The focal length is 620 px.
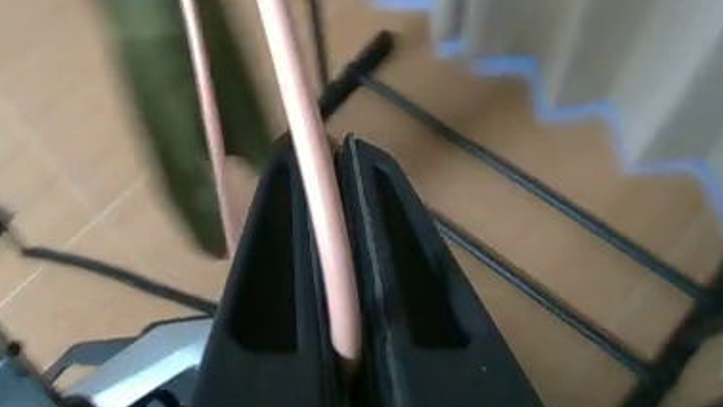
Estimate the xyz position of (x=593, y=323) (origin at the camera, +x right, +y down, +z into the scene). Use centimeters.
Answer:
(35.4, 18.5, 101.9)

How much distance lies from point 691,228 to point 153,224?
2.975 ft

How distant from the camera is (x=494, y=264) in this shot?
41.61 inches

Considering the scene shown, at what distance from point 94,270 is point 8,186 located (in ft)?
0.92

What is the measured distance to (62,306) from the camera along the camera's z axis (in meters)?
1.09

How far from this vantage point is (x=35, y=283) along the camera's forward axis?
3.652ft

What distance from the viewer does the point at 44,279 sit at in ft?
3.66

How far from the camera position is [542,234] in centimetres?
107.2

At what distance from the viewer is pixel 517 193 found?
3.601ft

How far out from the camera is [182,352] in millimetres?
808

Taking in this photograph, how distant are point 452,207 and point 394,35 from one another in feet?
1.19

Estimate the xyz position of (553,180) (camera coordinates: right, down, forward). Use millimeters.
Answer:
(320, -40, 1100)

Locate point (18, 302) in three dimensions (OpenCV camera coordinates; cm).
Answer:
(-64.1, 18.8, 110.3)

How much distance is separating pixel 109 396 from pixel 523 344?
2.042 feet

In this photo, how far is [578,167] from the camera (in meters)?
1.10

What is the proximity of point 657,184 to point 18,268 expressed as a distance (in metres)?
1.15

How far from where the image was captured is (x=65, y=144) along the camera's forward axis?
3.948 feet

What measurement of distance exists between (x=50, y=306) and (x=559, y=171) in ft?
3.07
